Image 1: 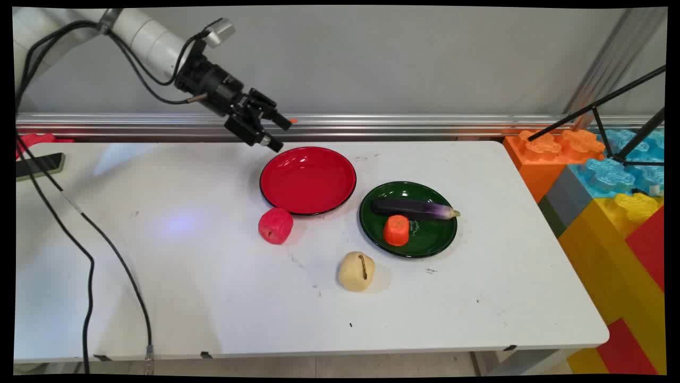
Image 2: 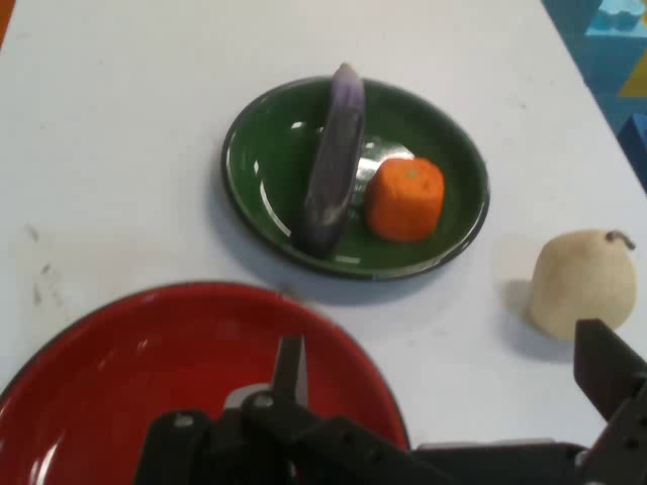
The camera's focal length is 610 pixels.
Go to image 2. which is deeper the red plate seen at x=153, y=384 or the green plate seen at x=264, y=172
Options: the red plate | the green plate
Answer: the green plate
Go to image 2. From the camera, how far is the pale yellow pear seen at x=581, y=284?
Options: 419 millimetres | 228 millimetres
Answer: 419 millimetres
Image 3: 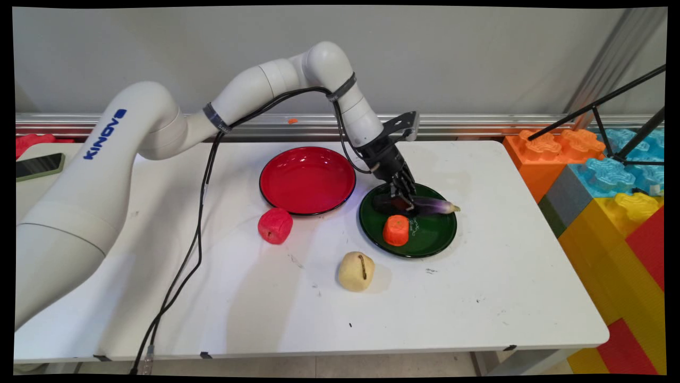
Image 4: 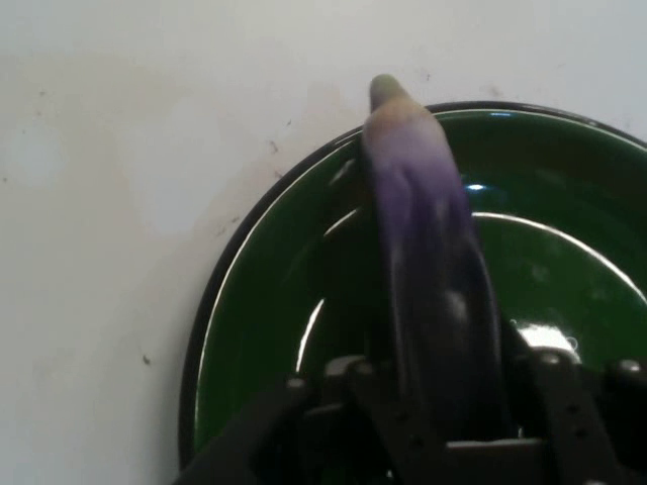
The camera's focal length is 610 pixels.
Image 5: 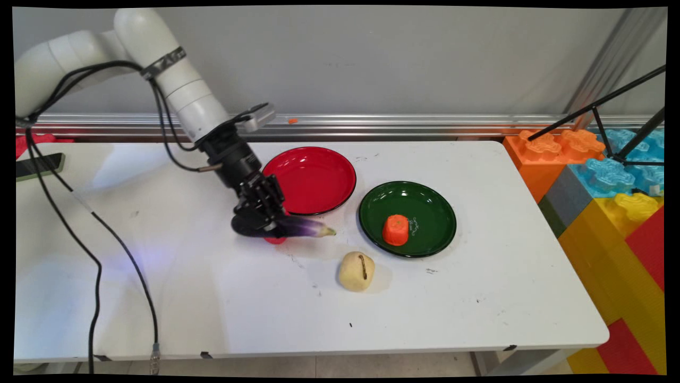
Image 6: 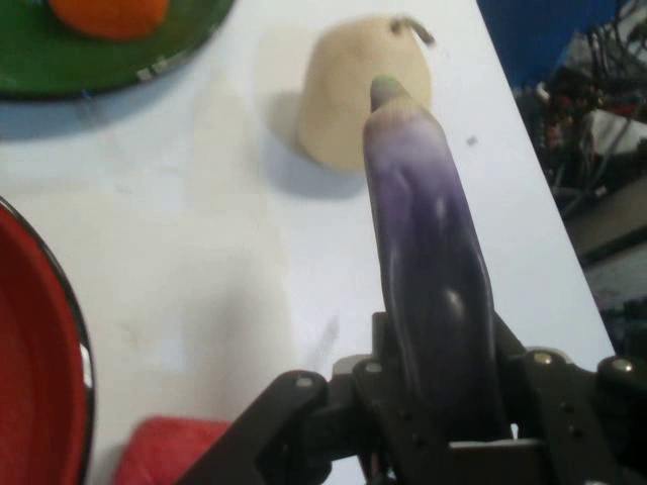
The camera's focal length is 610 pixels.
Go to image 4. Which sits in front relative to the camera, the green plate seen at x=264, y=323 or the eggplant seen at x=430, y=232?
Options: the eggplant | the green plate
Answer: the eggplant
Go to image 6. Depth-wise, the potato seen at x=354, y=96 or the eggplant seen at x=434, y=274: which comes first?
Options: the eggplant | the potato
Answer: the eggplant
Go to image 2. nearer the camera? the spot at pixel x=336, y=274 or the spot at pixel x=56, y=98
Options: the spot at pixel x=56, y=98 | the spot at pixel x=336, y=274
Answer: the spot at pixel x=336, y=274
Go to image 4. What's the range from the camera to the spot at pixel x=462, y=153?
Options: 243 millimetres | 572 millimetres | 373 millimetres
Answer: 243 millimetres
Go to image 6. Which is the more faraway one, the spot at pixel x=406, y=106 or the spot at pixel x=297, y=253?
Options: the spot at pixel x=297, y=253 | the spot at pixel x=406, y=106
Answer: the spot at pixel x=297, y=253
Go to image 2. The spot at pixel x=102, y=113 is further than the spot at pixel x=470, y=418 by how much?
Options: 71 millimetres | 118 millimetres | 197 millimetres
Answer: 118 millimetres
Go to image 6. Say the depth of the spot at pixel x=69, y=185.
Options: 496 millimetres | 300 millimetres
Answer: 300 millimetres
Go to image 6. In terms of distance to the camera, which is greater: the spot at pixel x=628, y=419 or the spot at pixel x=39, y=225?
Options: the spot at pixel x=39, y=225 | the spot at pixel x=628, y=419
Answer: the spot at pixel x=39, y=225
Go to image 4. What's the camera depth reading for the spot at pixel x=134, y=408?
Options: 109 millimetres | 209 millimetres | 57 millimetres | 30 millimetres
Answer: 209 millimetres
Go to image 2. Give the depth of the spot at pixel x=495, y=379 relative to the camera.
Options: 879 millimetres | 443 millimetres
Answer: 443 millimetres
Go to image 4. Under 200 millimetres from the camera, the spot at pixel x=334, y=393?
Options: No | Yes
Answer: Yes
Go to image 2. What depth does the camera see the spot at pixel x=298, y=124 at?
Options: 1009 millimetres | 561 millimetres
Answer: 561 millimetres
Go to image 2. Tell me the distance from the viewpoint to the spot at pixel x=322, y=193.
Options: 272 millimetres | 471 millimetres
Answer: 471 millimetres
